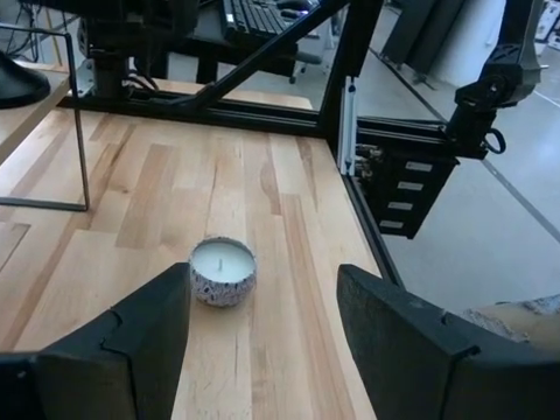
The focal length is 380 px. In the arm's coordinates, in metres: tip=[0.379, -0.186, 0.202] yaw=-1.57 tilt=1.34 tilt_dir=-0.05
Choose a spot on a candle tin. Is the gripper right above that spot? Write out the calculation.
Candle tin: pixel (224, 271)
Spot straight below the gripper: below the image
Offset right in the image: about 0.011 m
Offset up in the image: about 0.162 m
Image right, in the arm's axes = (cos(yaw), sin(yaw)) = (cos(-1.57), sin(-1.57)) = (0.001, -1.000)
Image up, in the arm's axes = (-sin(yaw), cos(yaw)) = (1.000, 0.001)
Move = offset right * image right + offset up * image up = 0.011 * (0.001, -1.000) + 0.162 * (1.000, 0.001) = (0.162, -0.011) m
Target = tip + move = (0.379, -0.186) + (0.162, -0.011) = (0.541, -0.197) m
Length of the move = sqrt(0.162^2 + (-0.011)^2) = 0.162 m
Lined up (within 0.02 m)? 0.162 >= 0.02, so no
